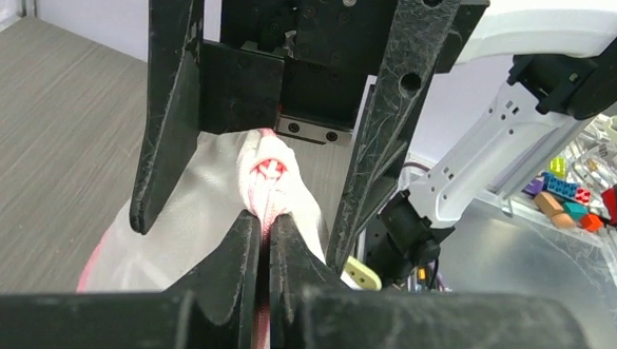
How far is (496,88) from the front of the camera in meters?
0.84

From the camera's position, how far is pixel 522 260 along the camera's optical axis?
0.85 metres

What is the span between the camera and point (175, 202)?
19.9 centimetres

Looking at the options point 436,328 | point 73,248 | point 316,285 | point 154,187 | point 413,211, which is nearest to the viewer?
point 436,328

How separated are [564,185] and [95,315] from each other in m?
1.13

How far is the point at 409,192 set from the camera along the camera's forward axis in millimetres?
621

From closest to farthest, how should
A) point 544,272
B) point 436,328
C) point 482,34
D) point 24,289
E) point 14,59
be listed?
1. point 436,328
2. point 482,34
3. point 24,289
4. point 14,59
5. point 544,272

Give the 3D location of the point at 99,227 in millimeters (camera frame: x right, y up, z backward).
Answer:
(-275, -69, -579)

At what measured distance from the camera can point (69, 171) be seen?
62.0 centimetres

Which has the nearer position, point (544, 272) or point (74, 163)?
point (74, 163)

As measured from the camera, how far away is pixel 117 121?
0.72 metres

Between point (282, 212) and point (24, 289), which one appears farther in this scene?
point (24, 289)

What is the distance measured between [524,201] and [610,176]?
0.21 meters

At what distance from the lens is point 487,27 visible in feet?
1.11

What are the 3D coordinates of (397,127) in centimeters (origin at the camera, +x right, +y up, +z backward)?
(3.3, 1.8, -17.6)

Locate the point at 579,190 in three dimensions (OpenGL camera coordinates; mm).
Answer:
(577, -33, -1023)

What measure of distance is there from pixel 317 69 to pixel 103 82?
2.198ft

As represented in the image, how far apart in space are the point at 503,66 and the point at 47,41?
81.9 cm

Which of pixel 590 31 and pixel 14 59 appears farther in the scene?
pixel 14 59

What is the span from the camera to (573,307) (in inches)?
32.17

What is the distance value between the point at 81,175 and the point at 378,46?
55.7cm

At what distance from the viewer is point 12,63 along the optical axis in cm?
72.0

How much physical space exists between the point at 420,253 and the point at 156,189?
49.4 cm
